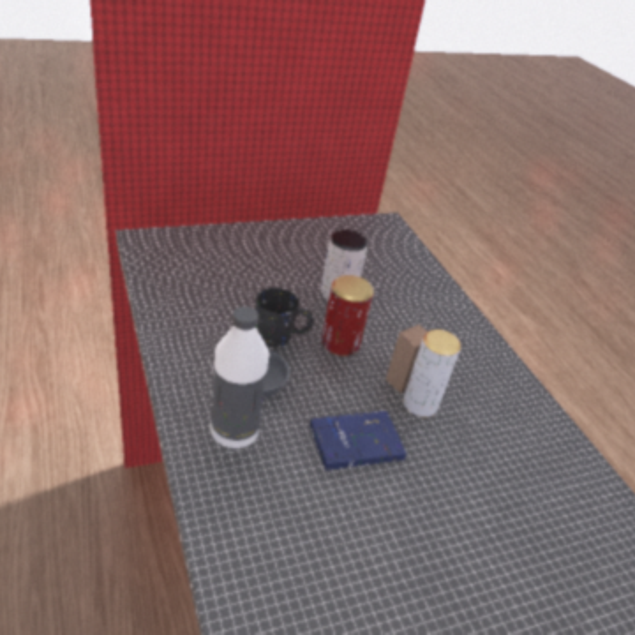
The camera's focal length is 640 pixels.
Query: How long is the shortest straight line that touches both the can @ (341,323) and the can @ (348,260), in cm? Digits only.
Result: 7.4
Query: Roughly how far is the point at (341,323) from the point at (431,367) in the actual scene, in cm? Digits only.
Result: 16.9
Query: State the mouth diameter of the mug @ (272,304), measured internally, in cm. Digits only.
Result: 6.6
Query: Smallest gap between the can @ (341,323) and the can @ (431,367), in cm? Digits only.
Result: 11.3
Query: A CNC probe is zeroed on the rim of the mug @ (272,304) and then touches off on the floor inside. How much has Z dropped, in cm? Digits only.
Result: 7.0
